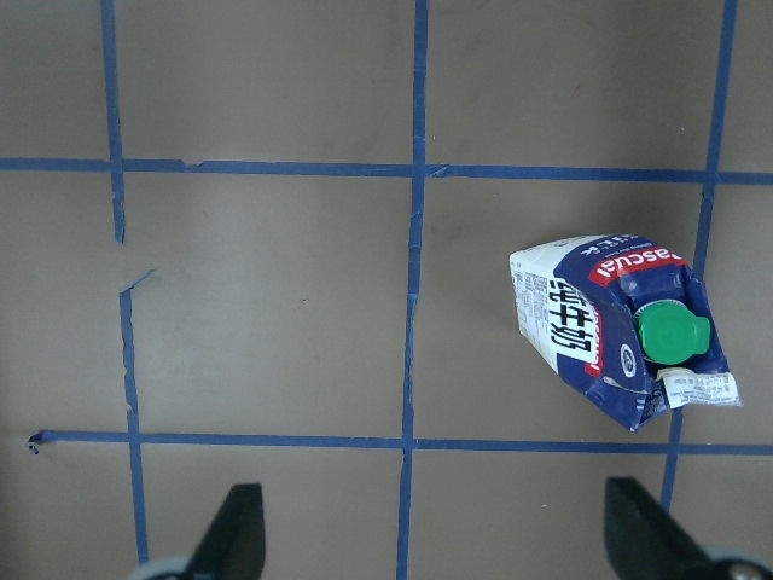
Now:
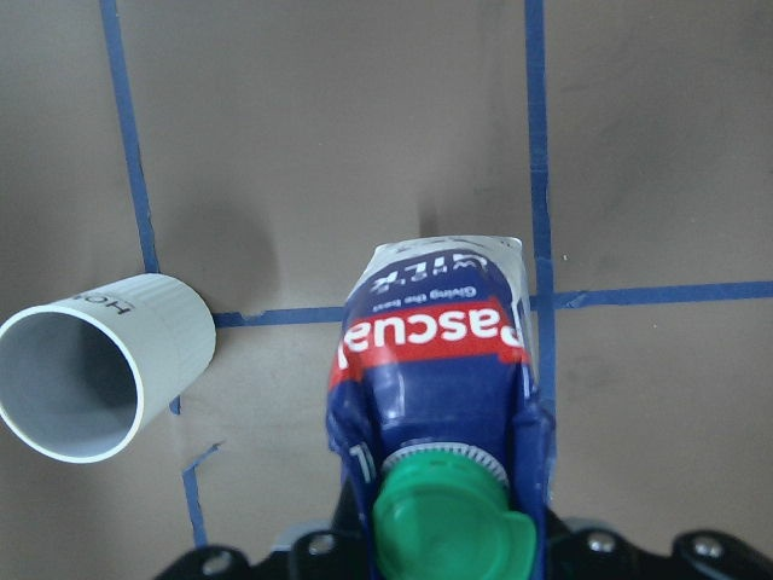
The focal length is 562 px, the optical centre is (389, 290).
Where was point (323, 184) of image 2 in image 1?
[258, 62]
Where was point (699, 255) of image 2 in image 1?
[527, 145]
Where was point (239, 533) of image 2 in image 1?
[163, 350]
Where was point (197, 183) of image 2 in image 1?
[158, 50]
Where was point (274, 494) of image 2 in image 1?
[196, 317]
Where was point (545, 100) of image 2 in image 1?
[427, 19]
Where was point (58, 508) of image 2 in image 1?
[3, 323]
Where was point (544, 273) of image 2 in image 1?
[418, 149]
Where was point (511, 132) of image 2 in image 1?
[401, 39]
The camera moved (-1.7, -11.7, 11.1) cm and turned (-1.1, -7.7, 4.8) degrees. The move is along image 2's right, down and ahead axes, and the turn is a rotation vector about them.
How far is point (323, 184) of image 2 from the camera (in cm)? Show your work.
Match in image 1: (258, 62)
Lens distortion: small
Without the rotation = (258, 62) rotated by (1.1, 7.7, -4.8) degrees = (316, 63)
Disparity in y = 63 - 184 = -121 px
Pixels from centre = 63 - 290 = -227 px
Depth = (focal length × move down - pixels from centre × move ahead) / disparity = (562 × (-11.7) - (-227) × 11.1) / (-121) = (-6575.4 - (-2519.7)) / (-121) = -4055.7 / (-121) = 33.5 cm
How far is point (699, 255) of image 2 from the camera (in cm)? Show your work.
Match in image 1: (527, 145)
Lens distortion: small
Without the rotation = (527, 145) rotated by (1.1, 7.7, -4.8) degrees = (597, 112)
Disparity in y = 112 - 255 = -143 px
Pixels from centre = 112 - 290 = -178 px
Depth = (focal length × move down - pixels from centre × move ahead) / disparity = (562 × (-11.7) - (-178) × 11.1) / (-143) = (-6575.4 - (-1975.8)) / (-143) = -4599.6 / (-143) = 32.2 cm
